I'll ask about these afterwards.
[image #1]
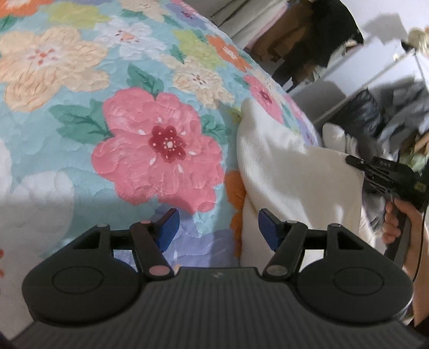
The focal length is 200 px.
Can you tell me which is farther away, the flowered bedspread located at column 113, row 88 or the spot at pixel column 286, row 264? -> the flowered bedspread located at column 113, row 88
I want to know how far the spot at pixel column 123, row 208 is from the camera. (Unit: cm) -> about 14.4 centimetres
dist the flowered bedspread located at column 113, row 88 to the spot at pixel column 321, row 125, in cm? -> about 121.4 centimetres
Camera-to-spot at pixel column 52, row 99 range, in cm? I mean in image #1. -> about 13.0 centimetres
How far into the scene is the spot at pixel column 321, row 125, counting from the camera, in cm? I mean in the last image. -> about 111.3 centimetres
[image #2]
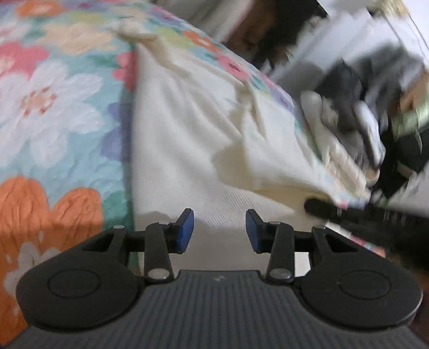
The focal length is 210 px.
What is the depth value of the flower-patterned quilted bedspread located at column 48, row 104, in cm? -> about 16.9 centimetres
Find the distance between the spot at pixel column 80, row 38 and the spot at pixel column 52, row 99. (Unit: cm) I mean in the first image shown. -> about 12.3 centimetres
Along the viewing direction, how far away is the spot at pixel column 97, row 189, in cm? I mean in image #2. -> about 16.7 centimetres
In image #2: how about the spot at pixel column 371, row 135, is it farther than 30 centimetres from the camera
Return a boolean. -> true
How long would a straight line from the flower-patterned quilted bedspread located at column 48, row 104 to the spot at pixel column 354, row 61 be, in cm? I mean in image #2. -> about 180.3 centimetres
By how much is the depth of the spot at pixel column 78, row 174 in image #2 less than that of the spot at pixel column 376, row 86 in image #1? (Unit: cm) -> 88.4 centimetres
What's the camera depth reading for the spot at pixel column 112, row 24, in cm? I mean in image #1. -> about 23.8 centimetres
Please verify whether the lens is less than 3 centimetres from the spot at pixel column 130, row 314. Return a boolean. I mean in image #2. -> false
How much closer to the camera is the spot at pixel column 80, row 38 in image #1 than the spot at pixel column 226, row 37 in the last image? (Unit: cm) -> 81.8 centimetres
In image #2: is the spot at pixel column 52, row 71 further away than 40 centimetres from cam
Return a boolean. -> false
